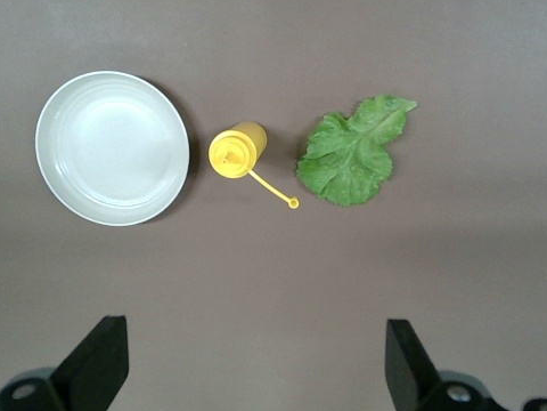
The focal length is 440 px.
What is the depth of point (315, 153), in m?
0.563
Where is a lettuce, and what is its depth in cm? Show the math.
Pixel: (354, 153)
Opposite edges: (332, 202), (368, 98)
Span in pixels = sqrt((368 - 332)**2 + (202 - 98)**2) = 110 px
Actual span ~ 14.2 cm
Depth = focal length * actual span / span in pixels = 440 * 14.2 / 110 = 56.8 cm
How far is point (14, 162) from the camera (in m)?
0.592
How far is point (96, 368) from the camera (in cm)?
12.6
